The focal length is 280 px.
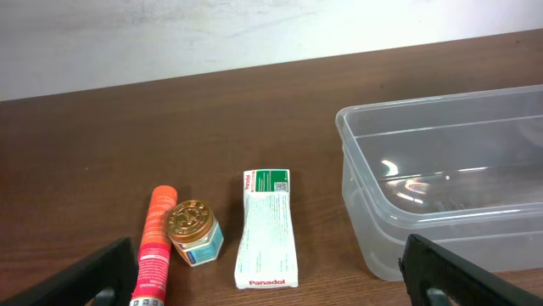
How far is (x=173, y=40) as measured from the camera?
543 millimetres

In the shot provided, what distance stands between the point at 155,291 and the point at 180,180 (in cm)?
15.4

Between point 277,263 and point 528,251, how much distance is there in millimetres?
193

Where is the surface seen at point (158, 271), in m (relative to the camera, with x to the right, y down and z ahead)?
(-0.094, 0.097, 0.225)

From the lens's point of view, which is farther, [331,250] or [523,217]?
[331,250]

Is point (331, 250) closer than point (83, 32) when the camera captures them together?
Yes

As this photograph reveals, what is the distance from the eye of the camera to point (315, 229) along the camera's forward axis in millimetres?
274

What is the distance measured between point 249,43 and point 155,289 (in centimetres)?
48.7

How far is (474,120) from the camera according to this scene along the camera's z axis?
11.01 inches

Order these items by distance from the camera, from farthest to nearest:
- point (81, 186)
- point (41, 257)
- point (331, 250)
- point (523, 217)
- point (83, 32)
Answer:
point (83, 32) > point (81, 186) > point (41, 257) > point (331, 250) > point (523, 217)

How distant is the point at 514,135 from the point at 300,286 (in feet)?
0.903

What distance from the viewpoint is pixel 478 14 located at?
588 millimetres

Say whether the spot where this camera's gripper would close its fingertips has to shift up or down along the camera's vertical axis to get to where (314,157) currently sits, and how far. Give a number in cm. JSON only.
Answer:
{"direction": "up", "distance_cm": 2.9}

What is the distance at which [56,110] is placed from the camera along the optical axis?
0.523 m

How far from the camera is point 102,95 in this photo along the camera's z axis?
0.554 meters

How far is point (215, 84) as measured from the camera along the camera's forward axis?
546mm

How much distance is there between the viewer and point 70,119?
1.613 ft

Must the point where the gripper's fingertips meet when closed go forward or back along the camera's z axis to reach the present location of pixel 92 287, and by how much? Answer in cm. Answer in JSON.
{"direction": "back", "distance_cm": 2.3}

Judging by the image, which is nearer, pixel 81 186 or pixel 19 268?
pixel 19 268

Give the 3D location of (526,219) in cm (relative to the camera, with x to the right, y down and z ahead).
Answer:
(17.0, 4.4, 18.3)

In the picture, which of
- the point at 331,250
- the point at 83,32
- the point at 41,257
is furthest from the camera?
the point at 83,32

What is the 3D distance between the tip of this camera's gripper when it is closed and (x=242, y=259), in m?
0.145

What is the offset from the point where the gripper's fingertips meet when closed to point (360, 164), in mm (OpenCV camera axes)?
(69, -25, 118)

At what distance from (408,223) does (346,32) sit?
1.660 ft

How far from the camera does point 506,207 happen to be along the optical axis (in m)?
0.181

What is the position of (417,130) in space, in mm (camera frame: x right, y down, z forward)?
(153, -25, 288)

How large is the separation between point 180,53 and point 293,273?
19.66 inches
